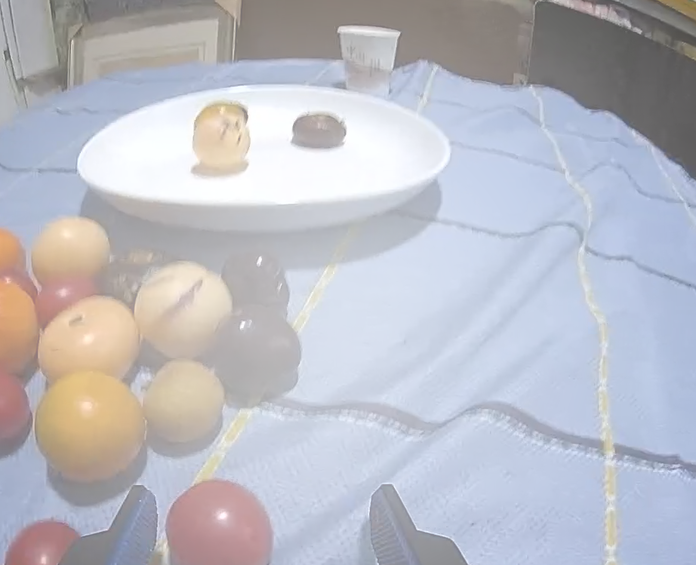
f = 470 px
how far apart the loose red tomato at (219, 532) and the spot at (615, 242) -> 32.0 cm
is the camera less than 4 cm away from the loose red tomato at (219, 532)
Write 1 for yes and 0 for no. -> 0
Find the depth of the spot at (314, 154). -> 34.8 cm
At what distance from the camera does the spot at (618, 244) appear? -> 30.1 cm
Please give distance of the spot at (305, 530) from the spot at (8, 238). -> 21.8 cm
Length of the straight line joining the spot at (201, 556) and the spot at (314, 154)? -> 29.9 cm
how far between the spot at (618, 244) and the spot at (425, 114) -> 27.3 cm
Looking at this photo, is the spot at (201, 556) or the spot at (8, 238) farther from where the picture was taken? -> the spot at (8, 238)
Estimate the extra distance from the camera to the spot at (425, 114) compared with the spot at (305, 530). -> 37.1 cm
